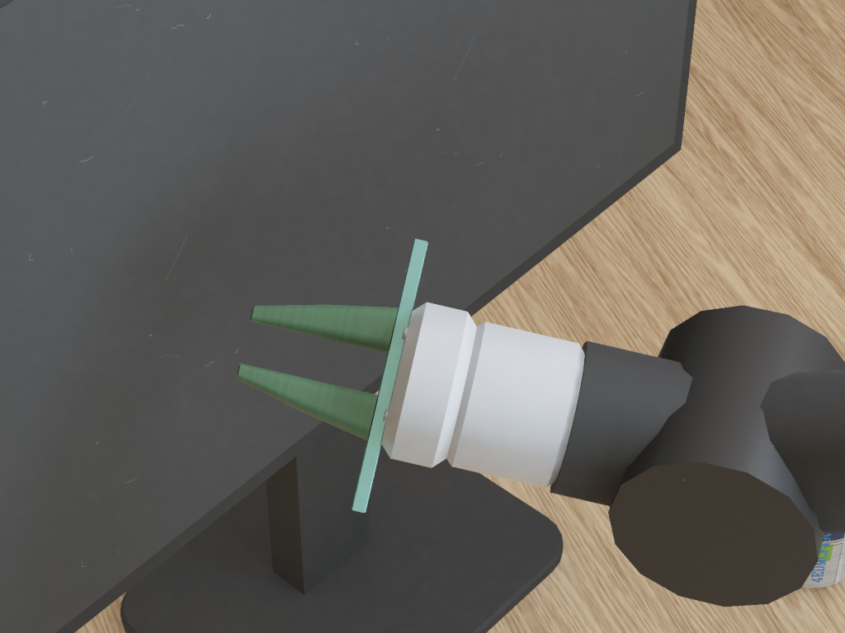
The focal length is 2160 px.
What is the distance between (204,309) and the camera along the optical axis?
0.99 meters

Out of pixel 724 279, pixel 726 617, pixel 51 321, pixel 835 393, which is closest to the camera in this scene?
pixel 835 393

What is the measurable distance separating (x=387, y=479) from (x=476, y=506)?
0.186ft

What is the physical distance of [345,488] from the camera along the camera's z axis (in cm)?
119.9

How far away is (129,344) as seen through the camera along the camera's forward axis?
3.150 feet

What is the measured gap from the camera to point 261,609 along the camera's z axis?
47.78 inches

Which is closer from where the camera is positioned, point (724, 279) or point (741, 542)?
point (741, 542)

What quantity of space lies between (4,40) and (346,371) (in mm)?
357

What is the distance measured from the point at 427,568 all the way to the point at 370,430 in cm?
36.5

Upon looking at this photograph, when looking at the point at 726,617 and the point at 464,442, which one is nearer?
the point at 464,442

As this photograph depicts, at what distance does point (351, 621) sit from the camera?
1.21 metres

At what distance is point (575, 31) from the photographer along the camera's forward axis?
113.4cm

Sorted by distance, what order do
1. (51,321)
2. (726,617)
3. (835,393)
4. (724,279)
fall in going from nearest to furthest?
1. (835,393)
2. (51,321)
3. (726,617)
4. (724,279)

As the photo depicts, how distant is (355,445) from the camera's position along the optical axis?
1184 millimetres

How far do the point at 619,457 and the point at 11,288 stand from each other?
0.839 feet

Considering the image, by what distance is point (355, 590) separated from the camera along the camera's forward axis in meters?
1.22

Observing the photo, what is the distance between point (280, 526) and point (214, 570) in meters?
0.06

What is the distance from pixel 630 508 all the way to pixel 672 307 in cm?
55.5

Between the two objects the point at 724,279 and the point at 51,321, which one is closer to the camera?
the point at 51,321

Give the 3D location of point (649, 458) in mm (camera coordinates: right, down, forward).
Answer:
(89, 56, 849)

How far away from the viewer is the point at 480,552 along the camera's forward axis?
4.079ft

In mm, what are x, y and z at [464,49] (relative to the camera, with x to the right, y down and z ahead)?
(21, -131, 1059)

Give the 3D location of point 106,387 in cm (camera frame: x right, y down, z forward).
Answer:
(-14.1, 3.2, 96.2)
